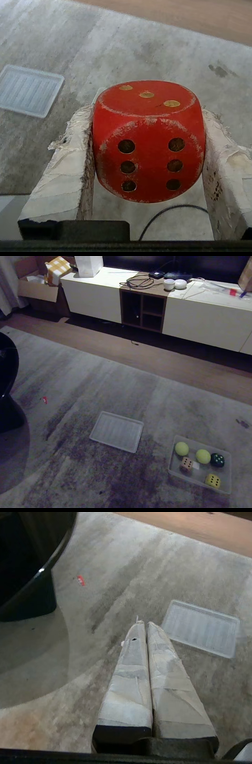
The camera's distance to the surface at x=46, y=674 comes out to 0.742 meters.
Relative to the surface at x=80, y=707, the surface at x=206, y=526 is further back by 0.495 meters.
The photo places the surface at x=234, y=711 at a depth of 0.679 meters.
